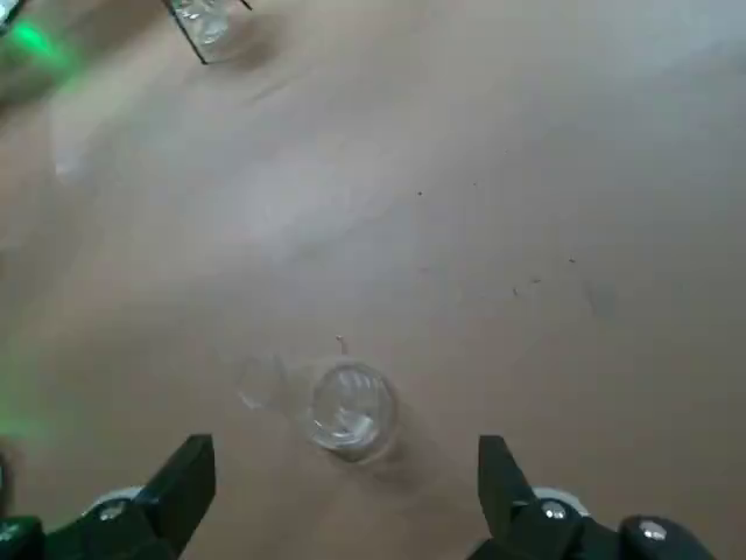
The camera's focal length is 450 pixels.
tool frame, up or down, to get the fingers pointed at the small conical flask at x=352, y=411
down

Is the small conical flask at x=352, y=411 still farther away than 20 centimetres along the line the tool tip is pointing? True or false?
true

